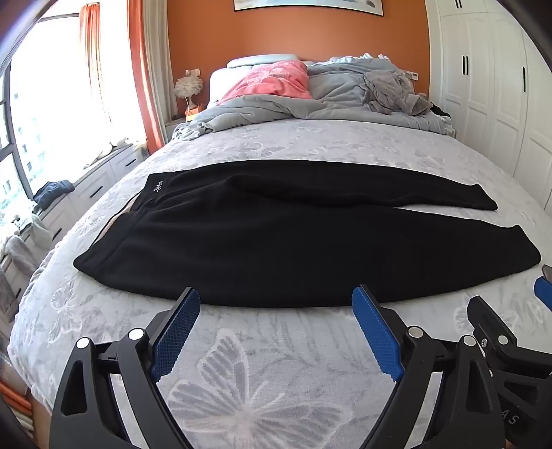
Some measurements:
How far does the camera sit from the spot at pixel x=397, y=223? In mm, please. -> 296 mm
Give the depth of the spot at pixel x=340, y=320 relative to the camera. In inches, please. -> 7.9 in
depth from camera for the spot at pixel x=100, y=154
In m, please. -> 1.178 m
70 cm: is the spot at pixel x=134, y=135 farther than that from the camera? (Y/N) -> Y
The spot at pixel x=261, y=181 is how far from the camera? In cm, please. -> 35.6 cm
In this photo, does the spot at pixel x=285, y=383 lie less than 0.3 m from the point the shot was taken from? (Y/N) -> Y
